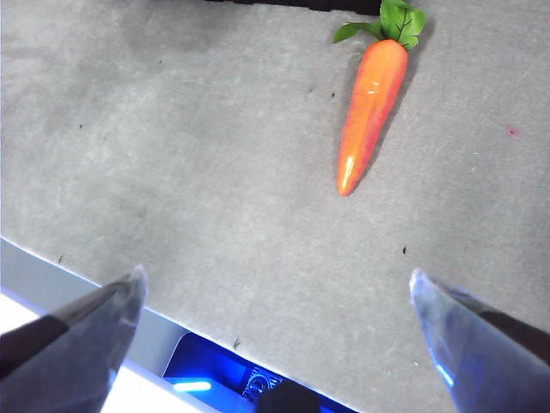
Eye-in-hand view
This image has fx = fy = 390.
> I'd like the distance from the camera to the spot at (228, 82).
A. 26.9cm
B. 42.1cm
B
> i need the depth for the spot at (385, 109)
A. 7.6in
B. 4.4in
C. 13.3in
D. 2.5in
C
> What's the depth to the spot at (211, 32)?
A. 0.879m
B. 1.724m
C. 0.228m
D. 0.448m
D
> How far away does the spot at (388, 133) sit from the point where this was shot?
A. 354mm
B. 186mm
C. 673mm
A
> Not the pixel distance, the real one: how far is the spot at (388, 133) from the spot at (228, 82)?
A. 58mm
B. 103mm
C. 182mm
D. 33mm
C
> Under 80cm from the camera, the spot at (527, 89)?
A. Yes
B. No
A
